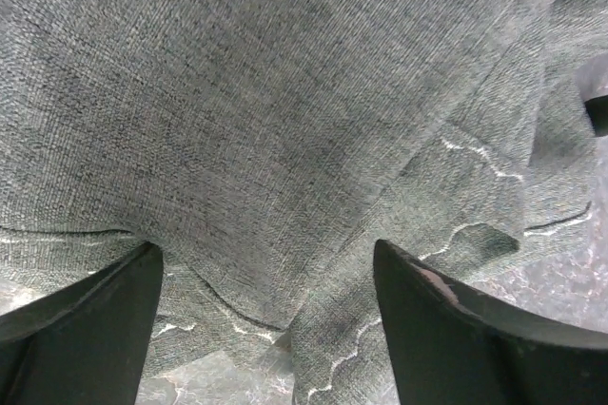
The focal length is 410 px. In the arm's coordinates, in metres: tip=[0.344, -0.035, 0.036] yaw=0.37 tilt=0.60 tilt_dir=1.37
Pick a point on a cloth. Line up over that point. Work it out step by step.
Cloth: at (254, 119)
Going straight down, the gripper lands at: (261, 246)
Offset right in the image ≈ -0.001 m
Offset up in the image ≈ 0.047 m
Image right, in the arm's axes = (cos(yaw), sin(yaw)) = (cos(0.37), sin(0.37)) = (0.932, 0.362)
Image up, in the arm's axes = (-sin(yaw), cos(yaw)) = (-0.362, 0.932)
Move = offset right × image right + offset up × image up = -0.001 × (0.932, 0.362) + 0.047 × (-0.362, 0.932) = (-0.018, 0.043) m
Goal = tip + move = (0.344, -0.035) + (-0.018, 0.043) = (0.326, 0.008) m
Distance to move = √((-0.018)² + 0.043²) = 0.047 m
Lined up to begin with (within 0.02 m)? 0.047 ≥ 0.02, so no
